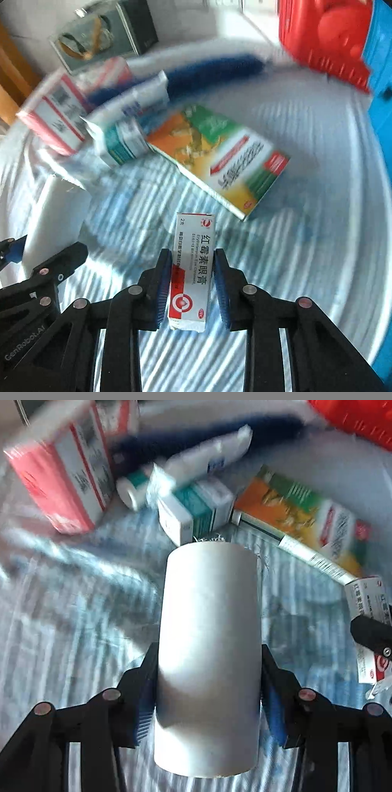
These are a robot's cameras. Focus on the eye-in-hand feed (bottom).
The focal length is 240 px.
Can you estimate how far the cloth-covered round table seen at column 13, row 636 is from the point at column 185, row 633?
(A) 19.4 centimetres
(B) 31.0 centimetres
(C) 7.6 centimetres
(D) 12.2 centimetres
A
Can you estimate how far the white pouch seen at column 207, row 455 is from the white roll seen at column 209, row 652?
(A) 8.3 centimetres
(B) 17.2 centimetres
B
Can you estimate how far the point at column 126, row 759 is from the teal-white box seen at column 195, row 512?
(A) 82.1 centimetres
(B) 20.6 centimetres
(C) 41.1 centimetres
B
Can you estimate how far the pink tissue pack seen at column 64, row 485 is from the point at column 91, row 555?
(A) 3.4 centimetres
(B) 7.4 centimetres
B
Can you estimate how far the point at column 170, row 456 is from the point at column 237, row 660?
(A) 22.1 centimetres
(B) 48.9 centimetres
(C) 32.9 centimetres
A
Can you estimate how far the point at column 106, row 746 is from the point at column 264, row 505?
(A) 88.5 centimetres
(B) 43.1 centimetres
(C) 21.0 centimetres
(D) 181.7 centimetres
C
